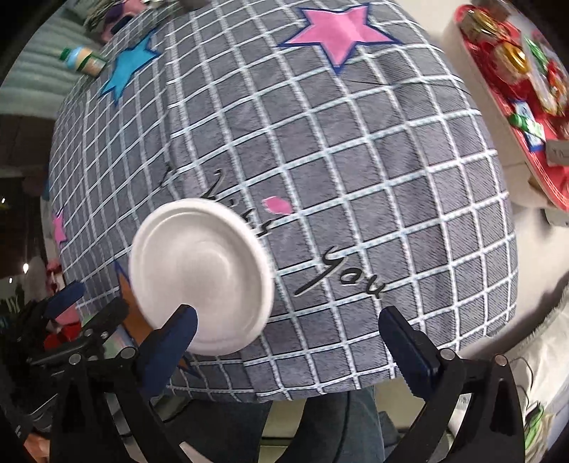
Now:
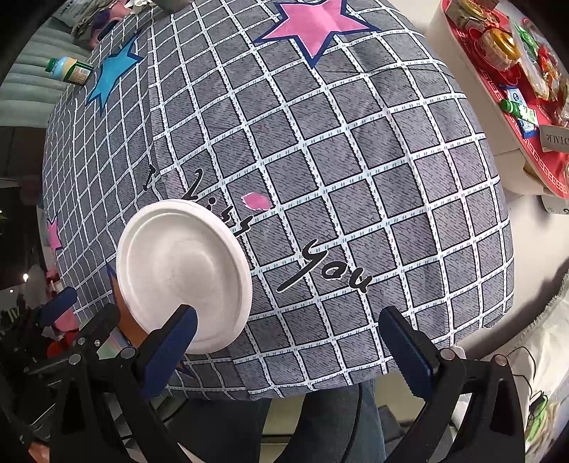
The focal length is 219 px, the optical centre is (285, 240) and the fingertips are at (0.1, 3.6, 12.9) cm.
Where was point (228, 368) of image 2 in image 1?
[237, 370]
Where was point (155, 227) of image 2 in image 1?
[173, 226]
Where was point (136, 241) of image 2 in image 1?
[152, 239]
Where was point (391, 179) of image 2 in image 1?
[409, 190]
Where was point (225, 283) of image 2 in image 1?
[242, 285]
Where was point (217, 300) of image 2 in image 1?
[233, 301]
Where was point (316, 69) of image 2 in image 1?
[340, 78]
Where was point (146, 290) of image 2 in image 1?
[158, 289]
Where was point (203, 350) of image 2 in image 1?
[214, 352]
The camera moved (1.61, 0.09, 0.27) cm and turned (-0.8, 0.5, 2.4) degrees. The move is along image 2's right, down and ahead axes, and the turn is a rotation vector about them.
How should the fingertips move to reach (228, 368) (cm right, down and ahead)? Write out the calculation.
Same point in image 1: (237, 370)
Lens distortion: too large to triangulate
Depth ≈ 23.8 cm
Right of the camera ≈ -7.2 cm
Down from the camera ≈ 16.3 cm
From the fingertips = (right, down, depth) - fingertips = (-7.2, 16.3, 23.8) - (0.1, 3.6, 12.9) = (-7.3, 12.7, 10.9) cm
Would closing now pinch that exact spot? no
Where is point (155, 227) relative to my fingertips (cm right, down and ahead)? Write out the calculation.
Same point in image 1: (173, 226)
Lens distortion: too large to triangulate
Depth ≈ 18.1 cm
Right of the camera ≈ -12.3 cm
Down from the camera ≈ -1.2 cm
From the fingertips = (right, down, depth) - fingertips = (-12.3, -1.2, 18.1) - (0.1, 3.6, 12.9) = (-12.4, -4.8, 5.2) cm
Would closing now pinch that exact spot? no
